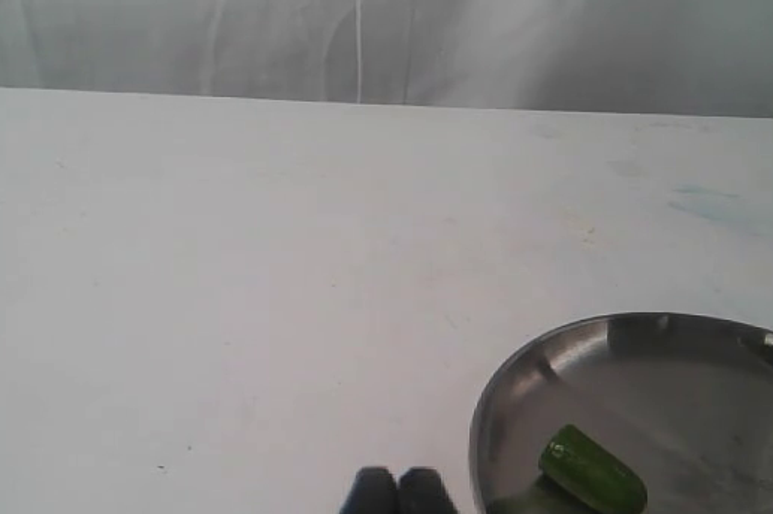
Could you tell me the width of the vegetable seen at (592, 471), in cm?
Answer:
2.4
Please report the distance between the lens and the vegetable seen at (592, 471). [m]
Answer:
0.313
